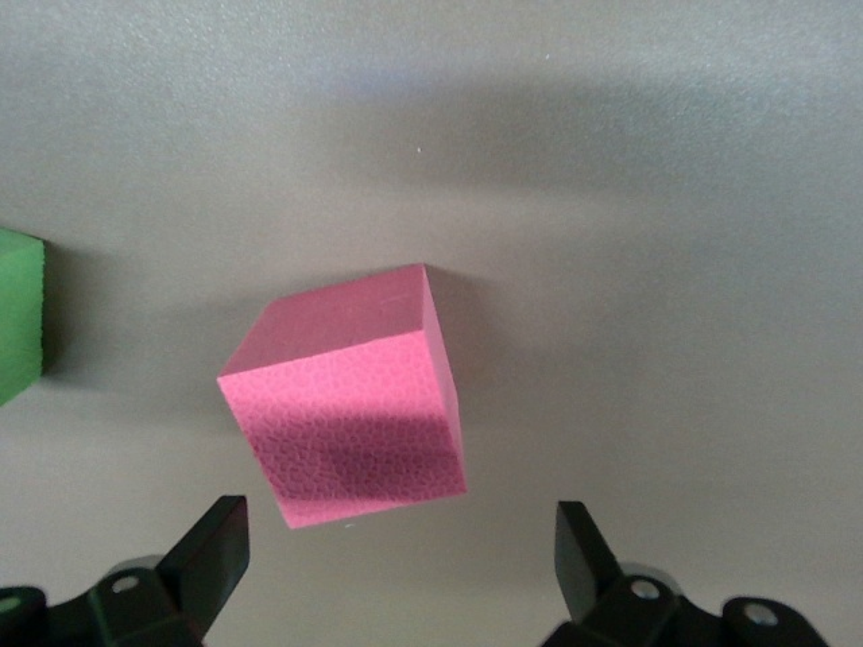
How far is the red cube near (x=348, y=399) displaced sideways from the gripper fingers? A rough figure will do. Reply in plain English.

My estimate is 15mm left.

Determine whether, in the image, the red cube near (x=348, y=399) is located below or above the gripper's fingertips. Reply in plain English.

The red cube near (x=348, y=399) appears above the gripper's fingertips in the image.

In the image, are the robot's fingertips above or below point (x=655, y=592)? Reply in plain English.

In the image, the robot's fingertips are above point (x=655, y=592).

